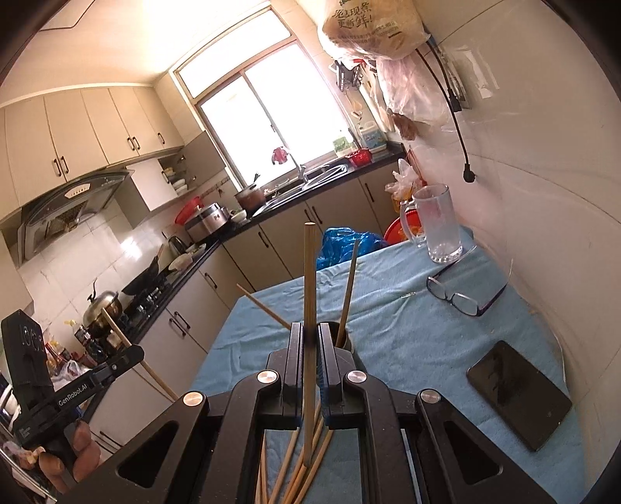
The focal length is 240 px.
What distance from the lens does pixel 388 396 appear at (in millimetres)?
65

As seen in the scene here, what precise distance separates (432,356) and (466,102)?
53.3 cm

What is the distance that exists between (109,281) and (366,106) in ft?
7.198

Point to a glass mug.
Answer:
(437, 225)

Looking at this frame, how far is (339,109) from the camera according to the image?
1.624m

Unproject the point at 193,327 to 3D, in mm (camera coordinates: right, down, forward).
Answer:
(-647, 343, 1228)

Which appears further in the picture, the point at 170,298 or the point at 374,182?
the point at 374,182

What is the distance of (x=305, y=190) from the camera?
4.939ft

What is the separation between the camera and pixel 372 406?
0.061 m

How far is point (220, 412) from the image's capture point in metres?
0.061

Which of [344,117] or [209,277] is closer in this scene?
[209,277]

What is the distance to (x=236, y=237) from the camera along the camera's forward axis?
168.4cm

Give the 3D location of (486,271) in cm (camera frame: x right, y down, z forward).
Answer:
(34.1, 0.6, 35.8)

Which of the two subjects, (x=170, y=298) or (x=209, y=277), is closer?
(x=170, y=298)

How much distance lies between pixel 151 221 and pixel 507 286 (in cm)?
224.6

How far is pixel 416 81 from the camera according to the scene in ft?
1.434

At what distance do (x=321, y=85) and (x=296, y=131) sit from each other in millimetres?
475

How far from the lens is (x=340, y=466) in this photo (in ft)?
0.731

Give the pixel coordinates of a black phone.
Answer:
[518, 392]
